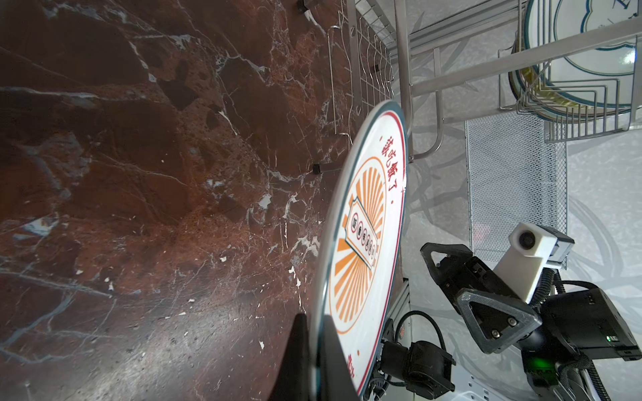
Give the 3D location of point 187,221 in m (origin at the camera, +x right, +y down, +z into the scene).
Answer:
(-0.118, 0.018, 0.201)

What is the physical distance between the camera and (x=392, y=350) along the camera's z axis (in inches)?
20.18

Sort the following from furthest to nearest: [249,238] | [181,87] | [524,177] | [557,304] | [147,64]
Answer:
1. [524,177]
2. [557,304]
3. [249,238]
4. [181,87]
5. [147,64]

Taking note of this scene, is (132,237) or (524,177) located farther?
(524,177)

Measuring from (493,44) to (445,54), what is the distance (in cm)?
11.4

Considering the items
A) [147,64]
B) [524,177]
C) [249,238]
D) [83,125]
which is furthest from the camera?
[524,177]

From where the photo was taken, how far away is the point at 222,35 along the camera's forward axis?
234mm

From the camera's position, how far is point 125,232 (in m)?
0.17

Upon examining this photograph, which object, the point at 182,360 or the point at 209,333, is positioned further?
the point at 209,333

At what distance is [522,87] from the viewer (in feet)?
1.14

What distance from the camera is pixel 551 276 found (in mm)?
279

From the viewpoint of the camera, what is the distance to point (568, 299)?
276mm

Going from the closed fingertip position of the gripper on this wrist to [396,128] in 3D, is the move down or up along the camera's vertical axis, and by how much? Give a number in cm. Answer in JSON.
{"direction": "up", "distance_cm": 9.7}

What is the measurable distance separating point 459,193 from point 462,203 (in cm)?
2.8

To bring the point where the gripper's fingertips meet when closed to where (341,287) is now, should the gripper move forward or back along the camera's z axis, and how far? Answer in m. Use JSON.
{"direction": "forward", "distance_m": 0.032}

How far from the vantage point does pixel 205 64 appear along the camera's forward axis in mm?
218

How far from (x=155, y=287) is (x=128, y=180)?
81mm

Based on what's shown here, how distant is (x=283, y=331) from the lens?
0.965 feet

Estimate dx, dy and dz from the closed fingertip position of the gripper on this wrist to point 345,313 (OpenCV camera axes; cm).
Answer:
(1.6, 1.4, 4.3)

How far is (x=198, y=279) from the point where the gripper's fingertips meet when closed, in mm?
161

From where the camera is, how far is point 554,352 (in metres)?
0.29

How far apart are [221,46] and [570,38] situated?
0.32 metres

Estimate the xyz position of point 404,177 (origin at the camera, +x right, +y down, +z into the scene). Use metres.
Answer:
(0.077, -0.019, 0.204)

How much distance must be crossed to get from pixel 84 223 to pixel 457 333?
0.94 m

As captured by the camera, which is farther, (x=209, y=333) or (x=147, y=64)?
(x=209, y=333)

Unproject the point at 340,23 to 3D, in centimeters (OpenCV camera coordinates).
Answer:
(4.1, -32.5, 44.4)

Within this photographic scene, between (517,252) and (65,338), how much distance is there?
42.1 centimetres
